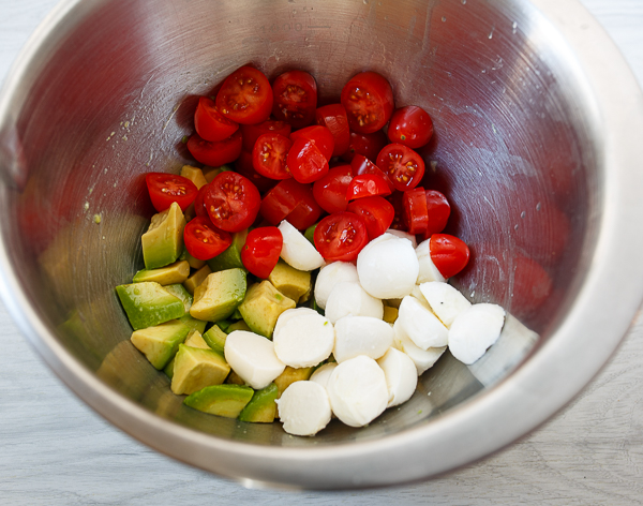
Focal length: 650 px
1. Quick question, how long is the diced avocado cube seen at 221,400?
It comes to about 2.5 cm.
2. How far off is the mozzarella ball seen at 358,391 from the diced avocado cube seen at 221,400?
My estimate is 5.1 cm.
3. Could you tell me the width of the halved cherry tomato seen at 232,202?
I'd estimate 2.5 cm.
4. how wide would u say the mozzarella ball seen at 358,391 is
I'd put it at 2.3 cm.
